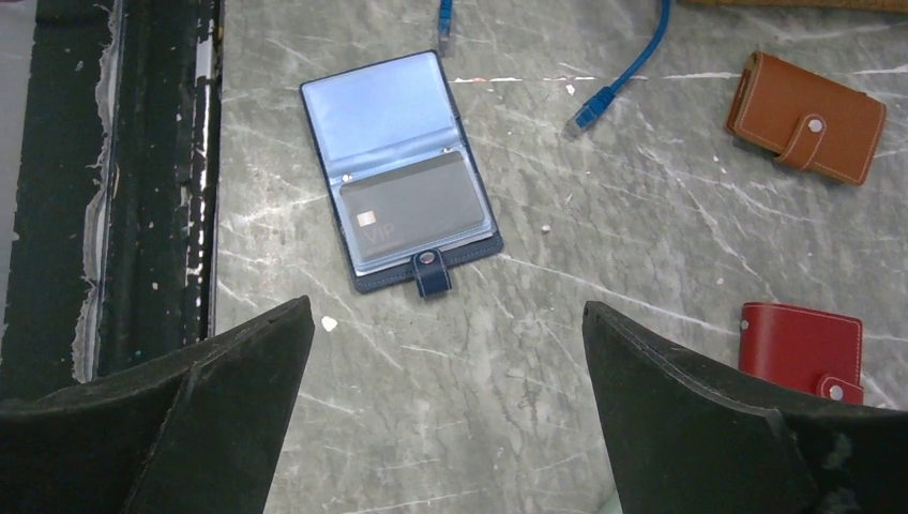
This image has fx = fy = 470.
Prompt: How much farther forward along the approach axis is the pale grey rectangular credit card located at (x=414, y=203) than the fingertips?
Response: 14.4 cm

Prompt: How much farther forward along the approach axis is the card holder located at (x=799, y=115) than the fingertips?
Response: 21.8 cm

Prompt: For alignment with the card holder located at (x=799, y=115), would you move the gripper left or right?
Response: right

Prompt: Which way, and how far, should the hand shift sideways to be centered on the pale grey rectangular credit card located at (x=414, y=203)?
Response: 2.6 cm to the left

